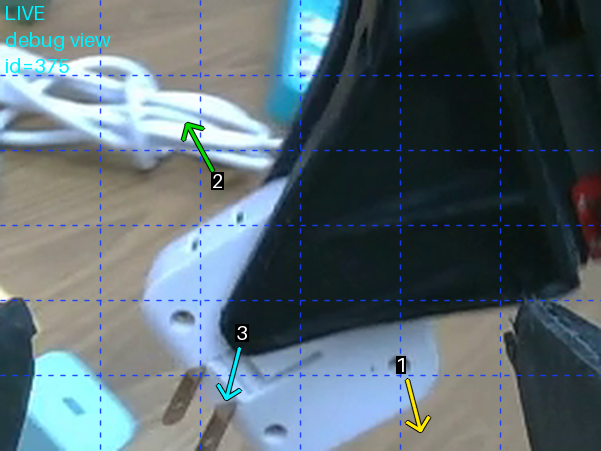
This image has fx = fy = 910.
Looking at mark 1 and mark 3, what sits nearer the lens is mark 3.
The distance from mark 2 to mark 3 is 32.5 cm.
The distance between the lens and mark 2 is 53.0 cm.
